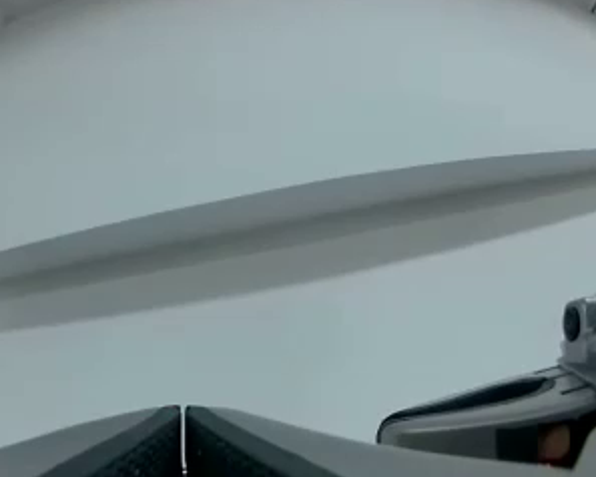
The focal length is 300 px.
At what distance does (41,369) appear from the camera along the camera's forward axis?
498 mm

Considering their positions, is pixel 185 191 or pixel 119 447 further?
pixel 185 191

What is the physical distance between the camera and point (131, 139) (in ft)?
2.187

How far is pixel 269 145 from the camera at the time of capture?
70.8 centimetres

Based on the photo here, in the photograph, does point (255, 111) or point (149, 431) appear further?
point (255, 111)

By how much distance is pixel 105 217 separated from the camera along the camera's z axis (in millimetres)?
551

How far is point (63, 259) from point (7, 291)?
22.8 centimetres

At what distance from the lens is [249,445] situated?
7.2cm

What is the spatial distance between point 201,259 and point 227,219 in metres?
0.120

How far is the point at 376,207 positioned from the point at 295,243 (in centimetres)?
25.1

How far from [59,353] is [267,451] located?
740mm

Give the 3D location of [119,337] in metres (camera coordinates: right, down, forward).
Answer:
(-0.393, 0.230, 0.580)

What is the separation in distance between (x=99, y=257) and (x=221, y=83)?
598mm

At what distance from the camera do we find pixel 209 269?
69.9 centimetres

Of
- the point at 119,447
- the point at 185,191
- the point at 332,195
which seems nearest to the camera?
the point at 119,447

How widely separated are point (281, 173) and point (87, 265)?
1.771ft

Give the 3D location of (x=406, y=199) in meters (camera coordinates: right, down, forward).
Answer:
(0.299, -0.107, 0.874)

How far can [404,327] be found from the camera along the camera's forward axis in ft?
2.356

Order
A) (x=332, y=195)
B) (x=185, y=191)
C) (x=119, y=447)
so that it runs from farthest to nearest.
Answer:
(x=332, y=195) > (x=185, y=191) > (x=119, y=447)

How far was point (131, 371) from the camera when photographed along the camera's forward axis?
554mm

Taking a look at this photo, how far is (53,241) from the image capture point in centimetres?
52.2

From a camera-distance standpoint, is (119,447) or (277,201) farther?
(277,201)

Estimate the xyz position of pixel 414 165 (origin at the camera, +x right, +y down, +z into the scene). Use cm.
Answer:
(28.0, -17.1, 75.0)
